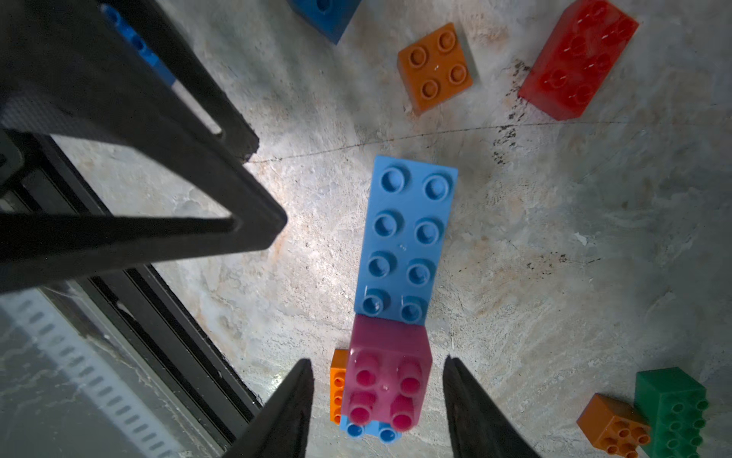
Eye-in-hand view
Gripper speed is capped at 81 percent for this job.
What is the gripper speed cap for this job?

81 percent

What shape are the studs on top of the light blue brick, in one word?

Round

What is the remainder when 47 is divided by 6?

It is 5

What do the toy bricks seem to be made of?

Plastic

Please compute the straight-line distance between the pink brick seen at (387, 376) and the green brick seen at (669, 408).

24.2 centimeters.

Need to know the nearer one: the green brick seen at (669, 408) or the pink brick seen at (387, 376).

The pink brick.

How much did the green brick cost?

Can't tell from the photo

